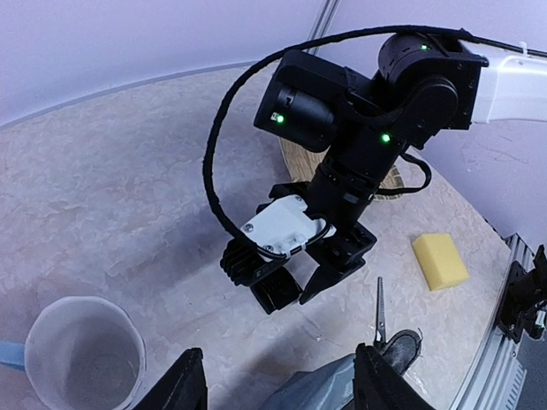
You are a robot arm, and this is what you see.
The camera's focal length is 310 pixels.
Which would the camera see as farther away: the tiny black block at (277, 285) or the light-blue cup at (80, 367)?
The tiny black block sits farther back.
Which would the camera see as farther away: the yellow sponge at (441, 261) or the grey pouch at (319, 398)?
The yellow sponge sits farther back.
Which would the camera see as farther away: the spot at pixel (120, 262) or the spot at pixel (488, 134)?
The spot at pixel (488, 134) sits farther back.
Which would the camera see as farther away: the spot at pixel (170, 391) or the spot at pixel (226, 168)?
The spot at pixel (226, 168) sits farther back.
Which would the camera see as farther away: the spot at pixel (117, 14) or the spot at pixel (436, 373)?
The spot at pixel (117, 14) sits farther back.
